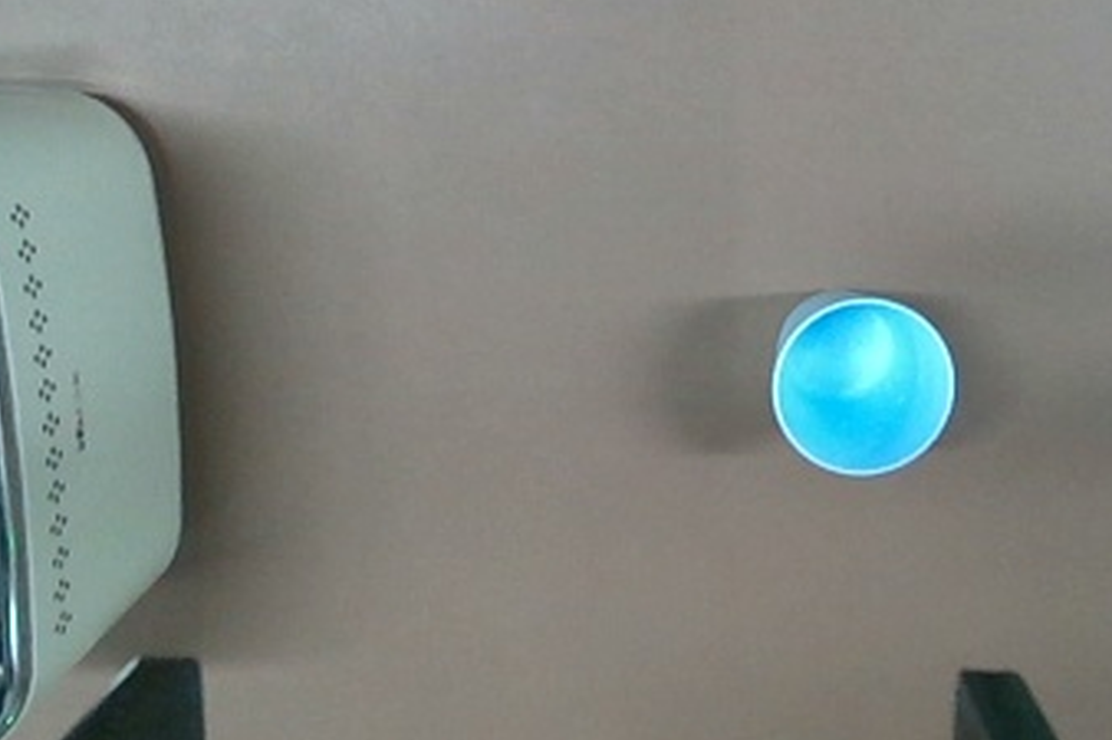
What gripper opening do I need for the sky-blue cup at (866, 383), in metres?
0.085
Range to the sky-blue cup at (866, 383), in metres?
0.607
